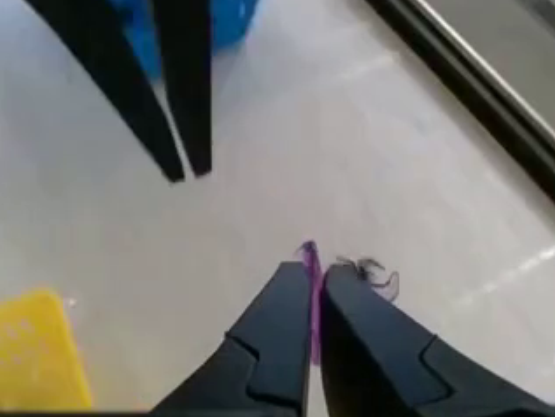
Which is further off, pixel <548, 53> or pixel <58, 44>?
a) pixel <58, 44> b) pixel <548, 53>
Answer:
b) pixel <548, 53>
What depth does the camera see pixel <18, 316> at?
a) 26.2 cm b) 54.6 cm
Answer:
a) 26.2 cm
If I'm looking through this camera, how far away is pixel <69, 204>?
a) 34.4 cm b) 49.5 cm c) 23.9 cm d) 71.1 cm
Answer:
a) 34.4 cm
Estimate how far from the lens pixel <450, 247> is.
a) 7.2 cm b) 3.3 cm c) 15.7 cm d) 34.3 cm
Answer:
d) 34.3 cm
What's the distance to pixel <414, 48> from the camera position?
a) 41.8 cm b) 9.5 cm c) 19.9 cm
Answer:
a) 41.8 cm
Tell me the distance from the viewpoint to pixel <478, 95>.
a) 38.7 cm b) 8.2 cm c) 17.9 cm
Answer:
a) 38.7 cm
